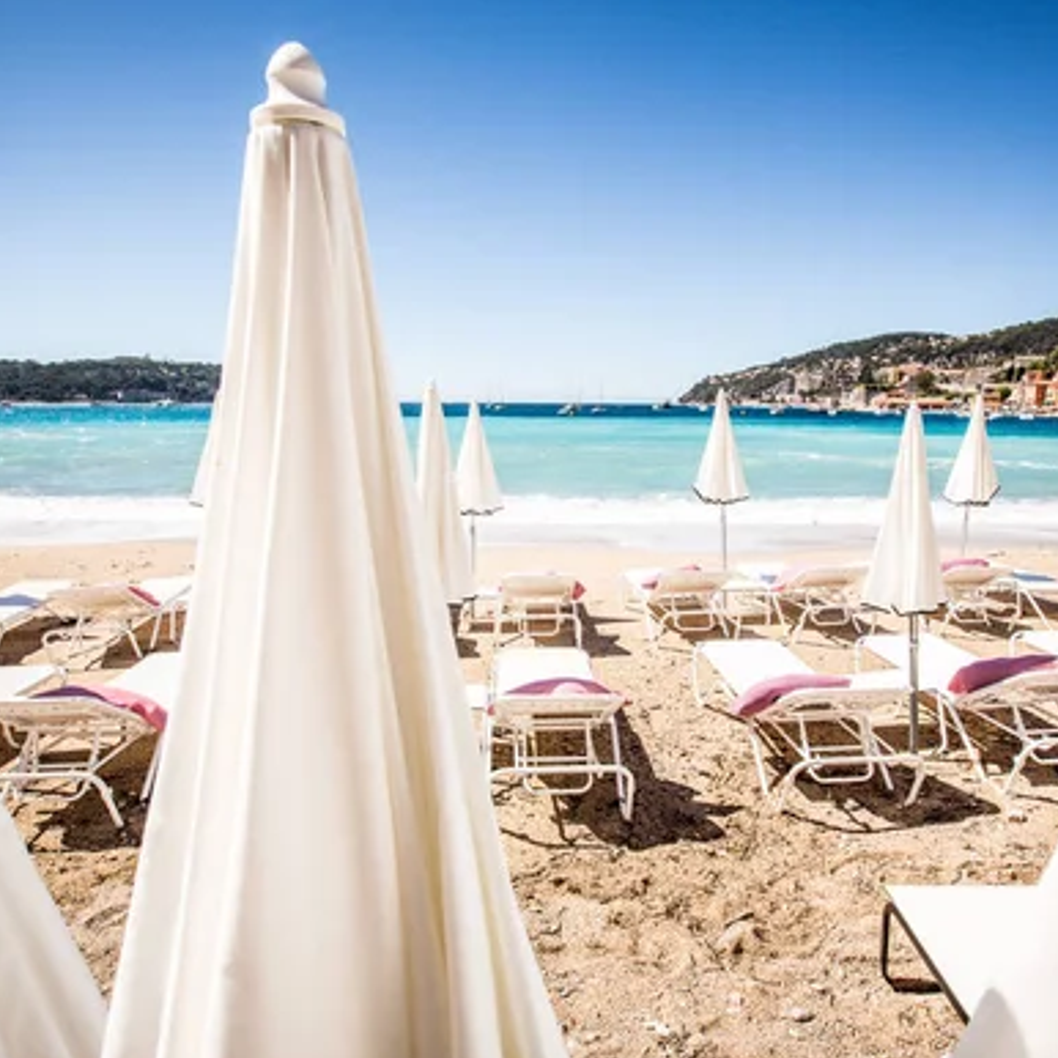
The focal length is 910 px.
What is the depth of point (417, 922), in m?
1.837
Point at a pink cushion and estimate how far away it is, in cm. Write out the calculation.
Position in the image: (119, 700)
Edges: (34, 694), (168, 716)
Size in the image = √((168 - 34)² + (716 - 694)²) = 136 px
Physical size ≈ 57.3 cm
Depth = focal length × physical size / size in the image = 910 × 57.3 / 136 = 383.4 cm
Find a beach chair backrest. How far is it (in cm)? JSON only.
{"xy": [58, 716], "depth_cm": 387.2}
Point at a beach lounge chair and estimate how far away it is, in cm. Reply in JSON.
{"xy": [1004, 700], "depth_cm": 447.1}
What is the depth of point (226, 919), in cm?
168.5
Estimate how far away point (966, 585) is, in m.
6.588
